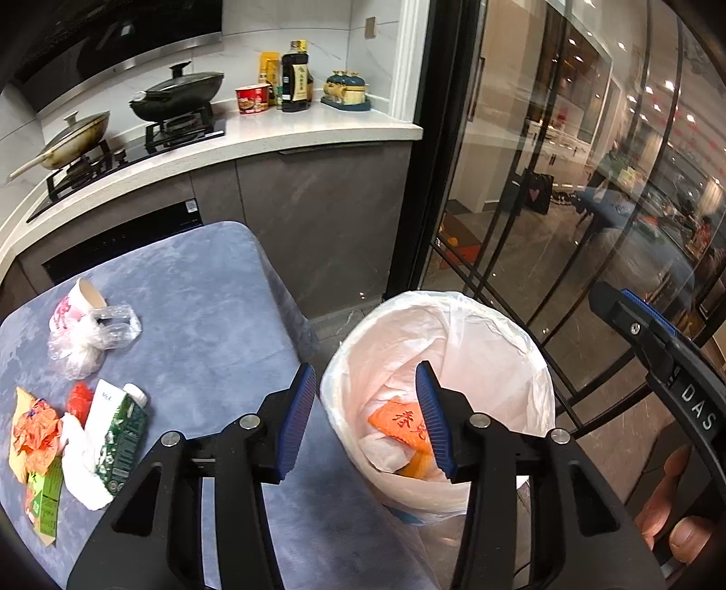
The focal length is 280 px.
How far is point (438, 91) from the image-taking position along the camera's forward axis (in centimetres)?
62.9

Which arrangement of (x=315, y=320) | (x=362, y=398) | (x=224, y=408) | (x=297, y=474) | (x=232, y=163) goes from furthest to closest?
(x=315, y=320), (x=232, y=163), (x=362, y=398), (x=224, y=408), (x=297, y=474)

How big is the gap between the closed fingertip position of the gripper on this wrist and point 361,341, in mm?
168

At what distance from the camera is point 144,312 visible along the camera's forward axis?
27.9cm

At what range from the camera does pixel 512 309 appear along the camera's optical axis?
2.230 feet

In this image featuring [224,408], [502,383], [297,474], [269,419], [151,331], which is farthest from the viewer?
[502,383]

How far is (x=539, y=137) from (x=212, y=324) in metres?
0.679

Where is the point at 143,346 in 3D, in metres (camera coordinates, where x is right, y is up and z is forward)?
(-0.259, -0.060, 0.248)

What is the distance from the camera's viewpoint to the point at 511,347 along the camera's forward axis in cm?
32.3

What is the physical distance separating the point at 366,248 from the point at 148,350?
817 millimetres

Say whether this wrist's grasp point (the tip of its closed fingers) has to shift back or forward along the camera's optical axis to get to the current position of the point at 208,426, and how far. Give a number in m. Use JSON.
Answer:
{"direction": "forward", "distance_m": 0.077}

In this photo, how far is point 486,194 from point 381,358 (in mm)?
524

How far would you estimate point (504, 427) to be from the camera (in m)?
0.070

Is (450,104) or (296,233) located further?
(296,233)

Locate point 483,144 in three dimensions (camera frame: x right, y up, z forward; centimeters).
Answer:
(30.6, 38.7, 59.6)

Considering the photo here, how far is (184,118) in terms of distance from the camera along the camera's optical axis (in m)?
0.623

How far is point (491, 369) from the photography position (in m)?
0.355

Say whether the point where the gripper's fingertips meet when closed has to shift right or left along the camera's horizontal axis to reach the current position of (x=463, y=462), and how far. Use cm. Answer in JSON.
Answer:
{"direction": "right", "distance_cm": 2.7}

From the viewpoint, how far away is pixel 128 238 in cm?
54.2

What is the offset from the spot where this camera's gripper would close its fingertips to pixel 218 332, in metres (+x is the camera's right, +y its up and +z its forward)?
(-0.161, -0.007, 0.148)

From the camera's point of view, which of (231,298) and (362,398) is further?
(362,398)

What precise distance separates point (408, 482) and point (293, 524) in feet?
0.356

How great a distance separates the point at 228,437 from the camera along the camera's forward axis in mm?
66

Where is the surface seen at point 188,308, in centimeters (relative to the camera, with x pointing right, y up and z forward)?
(-21.5, -1.7, 29.5)

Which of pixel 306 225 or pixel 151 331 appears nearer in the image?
pixel 151 331

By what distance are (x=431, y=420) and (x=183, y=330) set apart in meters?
0.296

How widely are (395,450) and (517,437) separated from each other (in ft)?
1.230
